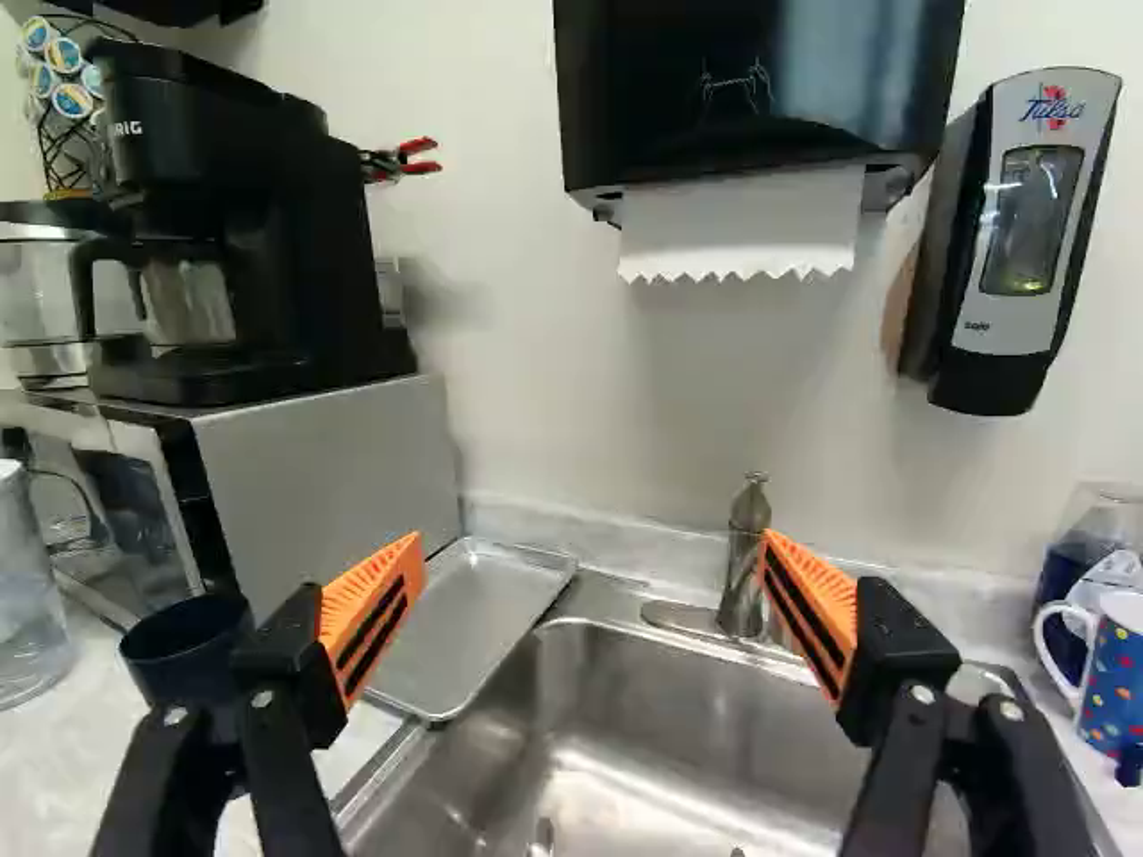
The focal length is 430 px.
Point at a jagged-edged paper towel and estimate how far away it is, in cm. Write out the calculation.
Pixel: (742, 225)
Opposite edges: (620, 243), (859, 218)
Span in pixels = √((859 - 620)² + (243 - 218)²) = 240 px
Physical span ≈ 19.9 cm
Distance from the camera = focal length · physical span / span in pixels = 430 · 19.9 / 240 = 35.7 cm
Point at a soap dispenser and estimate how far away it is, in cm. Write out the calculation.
Pixel: (1018, 250)
Opposite edges: (966, 415), (1040, 71)
Span in pixels = √((1040 - 966)² + (415 - 71)²) = 352 px
Physical span ≈ 30.4 cm
Distance from the camera = focal length · physical span / span in pixels = 430 · 30.4 / 352 = 37.1 cm
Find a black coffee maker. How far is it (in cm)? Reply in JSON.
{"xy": [295, 234], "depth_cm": 47.6}
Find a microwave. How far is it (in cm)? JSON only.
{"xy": [342, 484], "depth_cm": 53.3}
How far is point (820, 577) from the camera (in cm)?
14.3
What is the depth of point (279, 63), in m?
0.72
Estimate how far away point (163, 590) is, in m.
0.45
